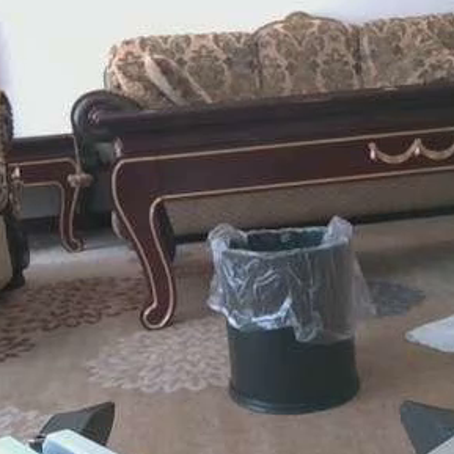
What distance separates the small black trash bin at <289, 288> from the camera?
94.4 centimeters
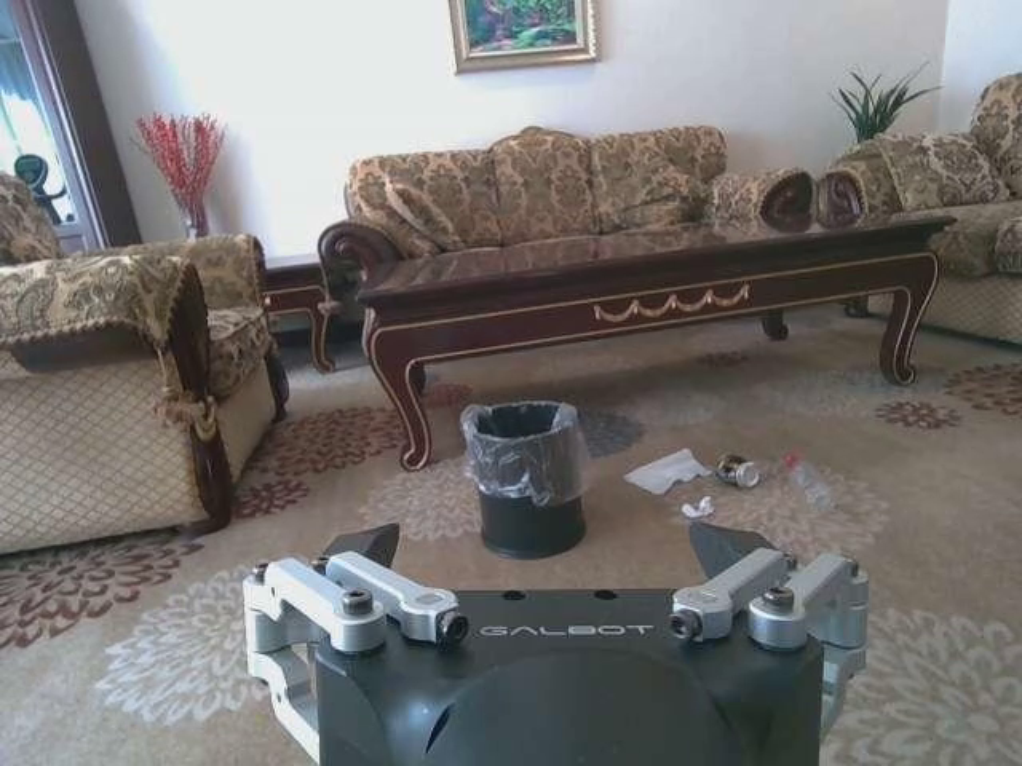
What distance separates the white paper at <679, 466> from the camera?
156.4 centimeters
